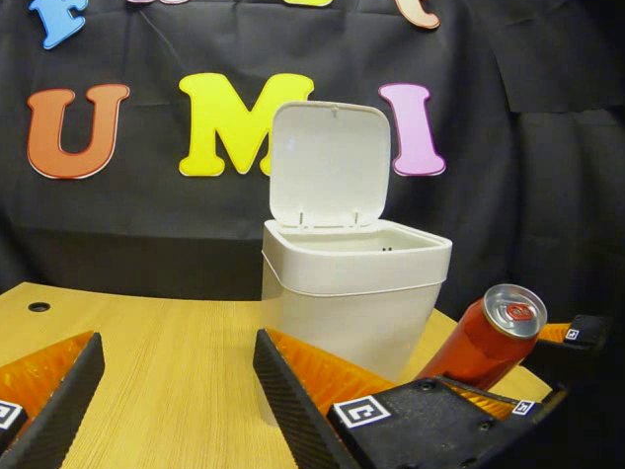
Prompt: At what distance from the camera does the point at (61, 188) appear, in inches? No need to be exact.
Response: 22 inches

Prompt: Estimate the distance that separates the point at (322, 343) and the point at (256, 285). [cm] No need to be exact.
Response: 49 centimeters

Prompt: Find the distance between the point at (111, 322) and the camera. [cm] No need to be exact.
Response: 51 centimeters

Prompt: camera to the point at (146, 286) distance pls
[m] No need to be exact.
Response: 0.67 meters

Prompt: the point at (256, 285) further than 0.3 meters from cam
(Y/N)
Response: Y

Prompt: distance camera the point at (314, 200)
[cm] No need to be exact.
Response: 44 centimeters

